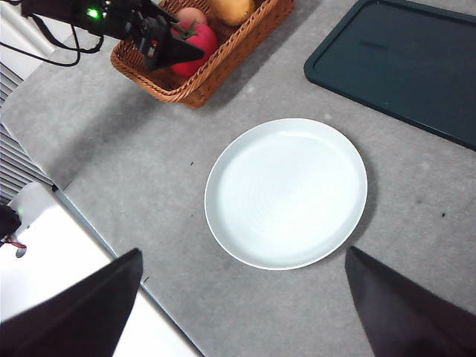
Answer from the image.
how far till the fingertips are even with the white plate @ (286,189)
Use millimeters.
255 millimeters
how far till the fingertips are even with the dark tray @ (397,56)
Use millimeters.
341 millimeters
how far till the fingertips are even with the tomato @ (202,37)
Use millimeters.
410 millimeters
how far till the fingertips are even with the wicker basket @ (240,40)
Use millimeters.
378 millimeters
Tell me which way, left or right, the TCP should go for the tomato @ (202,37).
left
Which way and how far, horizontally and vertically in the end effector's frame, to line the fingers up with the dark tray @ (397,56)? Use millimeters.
right by 191 millimeters, up by 61 millimeters
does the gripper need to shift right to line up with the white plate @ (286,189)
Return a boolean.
true
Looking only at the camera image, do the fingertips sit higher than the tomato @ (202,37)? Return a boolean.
false
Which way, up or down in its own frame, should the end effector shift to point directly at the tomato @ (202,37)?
up
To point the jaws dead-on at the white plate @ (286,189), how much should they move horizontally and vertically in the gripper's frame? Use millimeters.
right by 50 millimeters, down by 82 millimeters
